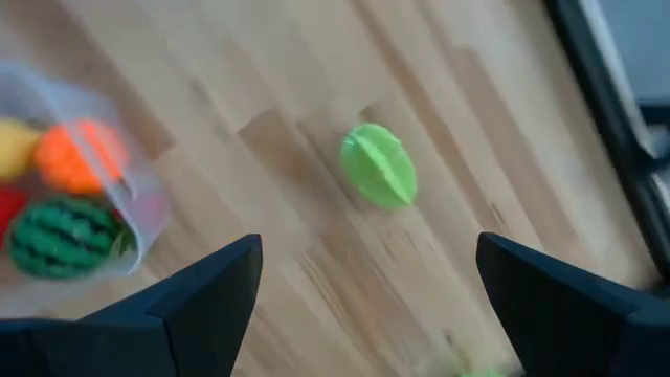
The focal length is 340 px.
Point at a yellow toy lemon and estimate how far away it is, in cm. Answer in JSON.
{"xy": [19, 136], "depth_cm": 22.2}
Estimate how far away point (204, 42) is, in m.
0.260
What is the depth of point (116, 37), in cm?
25.2
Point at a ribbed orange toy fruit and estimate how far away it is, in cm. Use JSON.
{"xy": [68, 174], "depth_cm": 21.9}
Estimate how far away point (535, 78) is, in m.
0.304
